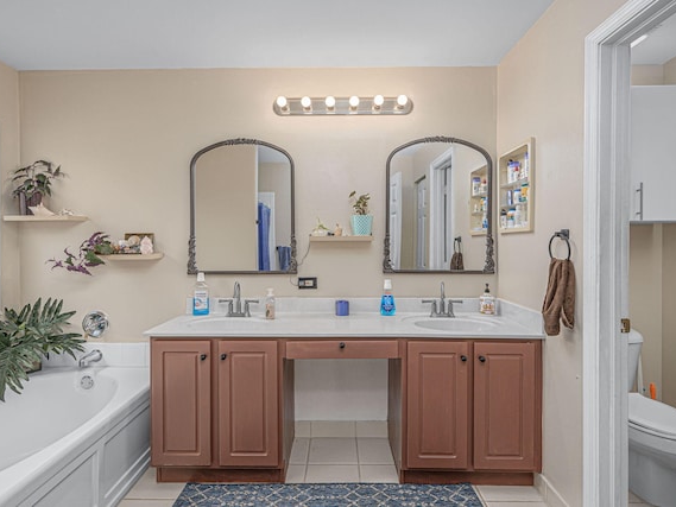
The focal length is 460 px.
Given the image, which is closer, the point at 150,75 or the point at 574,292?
the point at 574,292

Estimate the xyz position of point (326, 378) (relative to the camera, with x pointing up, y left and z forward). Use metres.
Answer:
(-0.81, 0.08, 2.97)

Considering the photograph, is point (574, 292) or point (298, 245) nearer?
point (574, 292)

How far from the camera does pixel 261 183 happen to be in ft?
9.58

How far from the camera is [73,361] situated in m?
2.91

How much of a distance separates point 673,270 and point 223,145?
2817 mm

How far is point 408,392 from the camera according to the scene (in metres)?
2.35

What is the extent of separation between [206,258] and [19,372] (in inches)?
45.3

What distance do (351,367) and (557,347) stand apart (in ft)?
4.18

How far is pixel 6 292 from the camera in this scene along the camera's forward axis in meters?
2.81

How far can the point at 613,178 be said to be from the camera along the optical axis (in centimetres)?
182

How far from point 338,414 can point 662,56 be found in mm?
2919

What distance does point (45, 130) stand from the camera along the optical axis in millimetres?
2910

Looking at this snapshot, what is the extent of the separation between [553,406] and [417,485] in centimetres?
80

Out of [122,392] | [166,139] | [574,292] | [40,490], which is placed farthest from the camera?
[166,139]

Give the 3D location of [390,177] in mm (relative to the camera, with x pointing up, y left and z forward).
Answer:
(489, -335, 2943)

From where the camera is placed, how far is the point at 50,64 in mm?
2830

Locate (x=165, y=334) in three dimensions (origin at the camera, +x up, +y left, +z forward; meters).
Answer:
(-0.42, 0.89, 2.33)

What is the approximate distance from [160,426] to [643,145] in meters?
2.98

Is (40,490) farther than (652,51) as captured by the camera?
No

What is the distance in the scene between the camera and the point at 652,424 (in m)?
2.13

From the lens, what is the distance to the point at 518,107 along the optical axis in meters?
2.61

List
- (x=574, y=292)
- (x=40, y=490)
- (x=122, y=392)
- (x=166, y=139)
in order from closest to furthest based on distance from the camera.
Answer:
(x=40, y=490) → (x=574, y=292) → (x=122, y=392) → (x=166, y=139)
